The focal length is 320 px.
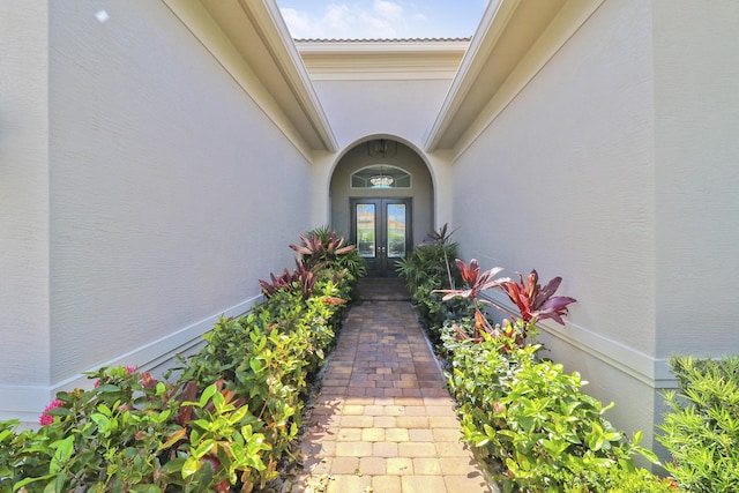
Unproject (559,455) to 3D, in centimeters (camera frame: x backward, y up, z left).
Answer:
(-149, -97, -88)

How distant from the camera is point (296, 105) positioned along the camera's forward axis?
16.5 ft

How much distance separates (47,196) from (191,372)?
1113mm

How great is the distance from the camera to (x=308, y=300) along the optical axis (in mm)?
3605

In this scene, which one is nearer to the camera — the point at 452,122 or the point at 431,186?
the point at 452,122

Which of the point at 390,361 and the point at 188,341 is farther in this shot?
the point at 390,361

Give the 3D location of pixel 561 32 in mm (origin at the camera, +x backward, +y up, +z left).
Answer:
(-2754, 1832, -1649)

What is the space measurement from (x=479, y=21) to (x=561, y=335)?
327cm

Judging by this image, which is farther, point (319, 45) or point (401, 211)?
point (401, 211)

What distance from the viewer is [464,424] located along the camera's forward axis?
7.18 ft

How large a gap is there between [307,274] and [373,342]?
4.79 ft

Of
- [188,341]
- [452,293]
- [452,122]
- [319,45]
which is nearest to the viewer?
[188,341]

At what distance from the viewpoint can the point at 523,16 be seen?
2.92 meters

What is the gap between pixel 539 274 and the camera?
10.4ft

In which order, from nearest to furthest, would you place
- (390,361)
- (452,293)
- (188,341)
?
(188,341), (452,293), (390,361)

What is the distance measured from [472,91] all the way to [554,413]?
4.14m

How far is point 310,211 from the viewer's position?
719 centimetres

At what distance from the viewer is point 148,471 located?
119 centimetres

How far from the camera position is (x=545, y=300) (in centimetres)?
263

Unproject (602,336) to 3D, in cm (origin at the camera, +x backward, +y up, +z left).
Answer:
(-224, -63, -162)

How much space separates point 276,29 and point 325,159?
4056mm

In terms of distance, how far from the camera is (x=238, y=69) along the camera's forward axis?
3.58 meters

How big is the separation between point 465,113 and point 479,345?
13.1 feet
